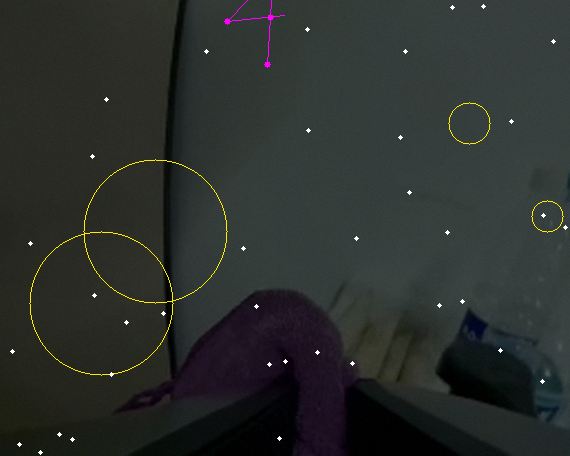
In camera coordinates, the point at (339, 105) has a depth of 40 cm.
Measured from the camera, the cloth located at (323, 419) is 10 cm away.
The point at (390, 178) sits 37 cm from the camera.
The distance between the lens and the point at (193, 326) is 55 cm.
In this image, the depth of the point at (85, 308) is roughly 44 cm.
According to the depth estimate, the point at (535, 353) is 15 cm from the camera.
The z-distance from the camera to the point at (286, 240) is 45 cm.
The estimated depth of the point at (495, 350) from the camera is 11 cm.
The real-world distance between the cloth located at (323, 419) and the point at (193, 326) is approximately 50 cm.
